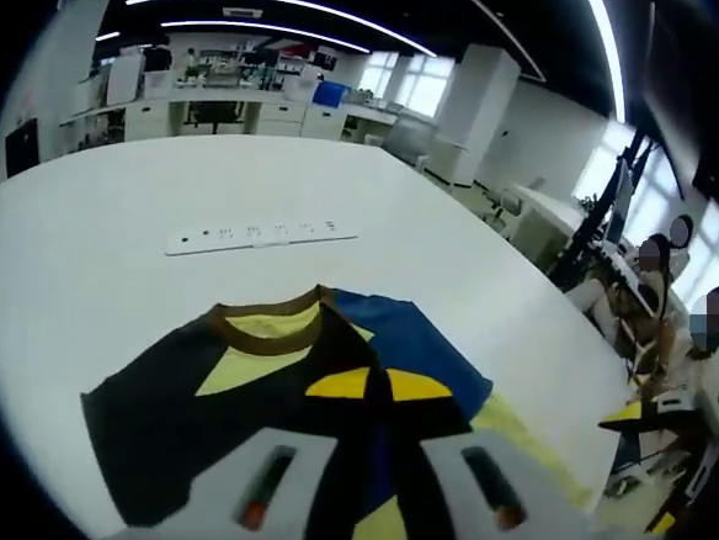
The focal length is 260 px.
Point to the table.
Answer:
(155,181)

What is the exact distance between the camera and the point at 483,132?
336.0cm

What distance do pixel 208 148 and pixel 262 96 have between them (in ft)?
5.77

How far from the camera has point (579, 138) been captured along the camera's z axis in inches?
101.95

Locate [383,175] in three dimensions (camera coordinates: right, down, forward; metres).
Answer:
(0.068, -0.272, 0.715)

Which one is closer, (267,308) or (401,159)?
(267,308)

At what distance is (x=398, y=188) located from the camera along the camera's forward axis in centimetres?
66.3

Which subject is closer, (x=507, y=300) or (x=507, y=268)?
(x=507, y=300)

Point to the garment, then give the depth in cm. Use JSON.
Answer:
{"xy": [326, 392], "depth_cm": 9.3}

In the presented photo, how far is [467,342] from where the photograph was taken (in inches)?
11.93

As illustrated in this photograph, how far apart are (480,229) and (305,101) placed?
6.731ft

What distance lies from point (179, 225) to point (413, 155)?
2.43 meters

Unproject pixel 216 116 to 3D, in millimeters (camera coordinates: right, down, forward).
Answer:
(-1666, -1711, 2245)

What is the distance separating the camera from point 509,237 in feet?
7.55

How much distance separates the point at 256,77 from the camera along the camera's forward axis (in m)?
4.01

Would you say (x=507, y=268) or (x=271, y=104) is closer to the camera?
(x=507, y=268)

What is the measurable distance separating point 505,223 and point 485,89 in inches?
85.12

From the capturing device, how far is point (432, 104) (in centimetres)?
434.6

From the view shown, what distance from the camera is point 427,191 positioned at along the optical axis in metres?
0.72
